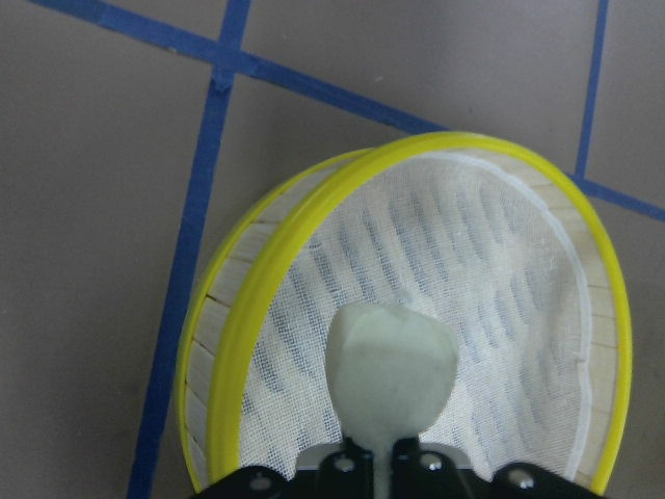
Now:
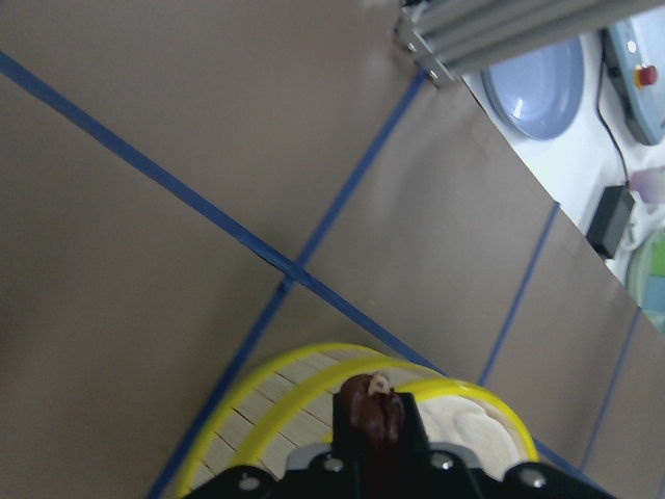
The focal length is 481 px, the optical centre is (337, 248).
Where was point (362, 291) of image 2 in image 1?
[355, 64]
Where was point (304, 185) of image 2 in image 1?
out of view
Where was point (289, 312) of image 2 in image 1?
[247, 127]
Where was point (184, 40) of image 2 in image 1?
out of view
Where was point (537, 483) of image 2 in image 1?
on the gripper
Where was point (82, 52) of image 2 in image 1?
out of view
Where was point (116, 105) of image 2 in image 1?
out of view
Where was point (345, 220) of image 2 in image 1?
out of view
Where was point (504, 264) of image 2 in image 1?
out of view
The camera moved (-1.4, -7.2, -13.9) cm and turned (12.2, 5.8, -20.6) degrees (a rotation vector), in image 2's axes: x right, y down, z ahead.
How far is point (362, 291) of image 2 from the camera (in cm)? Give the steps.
Match in image 1: (355, 64)
Lens distortion: small
Corrected for the turn = (355, 64) rotated by (-12.2, -5.8, 20.6) degrees = (350, 181)
Disparity in y = 181 - 291 = -110 px
Pixels from centre = 181 - 248 = -67 px
Depth = (focal length × move down - pixels from centre × move ahead) / disparity = (481 × (-7.2) - (-67) × (-13.9)) / (-110) = (-3463.2 - 931.3) / (-110) = -4394.5 / (-110) = 40.0 cm
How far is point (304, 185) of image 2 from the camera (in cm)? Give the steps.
Match in image 1: out of view, so can't triangulate
Depth ≈ 36.8 cm
